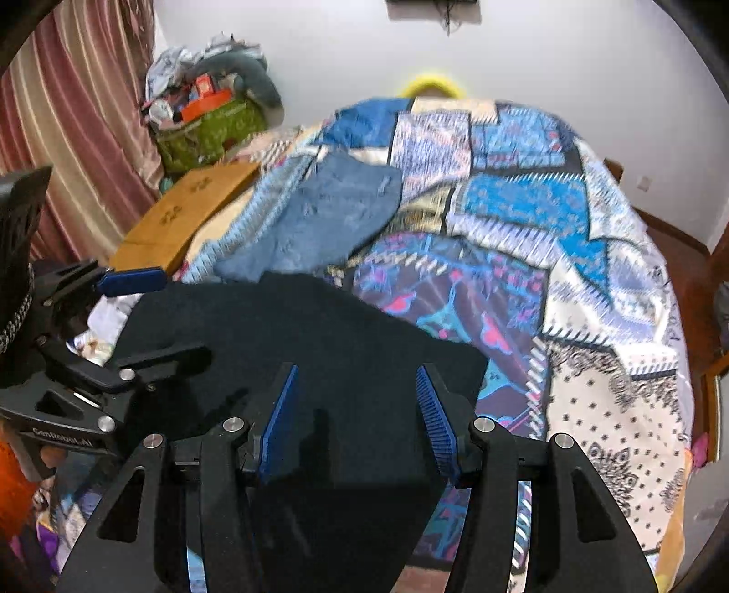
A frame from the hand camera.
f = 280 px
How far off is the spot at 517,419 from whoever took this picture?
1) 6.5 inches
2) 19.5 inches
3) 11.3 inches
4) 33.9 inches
1)
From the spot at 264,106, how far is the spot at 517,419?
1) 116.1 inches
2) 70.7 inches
2)
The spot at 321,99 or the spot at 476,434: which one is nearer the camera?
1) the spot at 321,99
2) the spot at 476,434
2)
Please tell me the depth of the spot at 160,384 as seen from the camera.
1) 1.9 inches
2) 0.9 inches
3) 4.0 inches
3)
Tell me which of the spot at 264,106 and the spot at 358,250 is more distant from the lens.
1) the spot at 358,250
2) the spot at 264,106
2)
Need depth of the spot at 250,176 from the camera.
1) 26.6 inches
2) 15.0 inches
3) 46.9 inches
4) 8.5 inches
1)
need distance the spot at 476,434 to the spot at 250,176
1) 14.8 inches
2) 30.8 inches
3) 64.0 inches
2)
